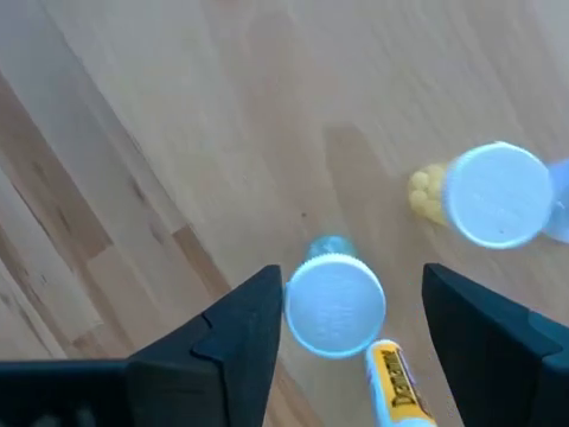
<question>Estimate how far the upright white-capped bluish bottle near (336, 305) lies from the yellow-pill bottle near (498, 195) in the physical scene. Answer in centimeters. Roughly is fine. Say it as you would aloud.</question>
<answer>Five centimetres</answer>
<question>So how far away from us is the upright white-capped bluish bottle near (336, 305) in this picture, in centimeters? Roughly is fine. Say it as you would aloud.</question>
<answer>Ten centimetres</answer>
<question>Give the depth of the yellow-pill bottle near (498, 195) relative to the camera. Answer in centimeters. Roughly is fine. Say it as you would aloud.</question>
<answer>Nine centimetres</answer>
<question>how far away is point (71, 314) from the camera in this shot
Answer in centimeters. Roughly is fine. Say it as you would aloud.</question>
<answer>Thirty-three centimetres</answer>
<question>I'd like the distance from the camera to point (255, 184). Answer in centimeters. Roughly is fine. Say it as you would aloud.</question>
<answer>Sixteen centimetres</answer>
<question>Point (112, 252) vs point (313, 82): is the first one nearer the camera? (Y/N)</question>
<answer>N</answer>
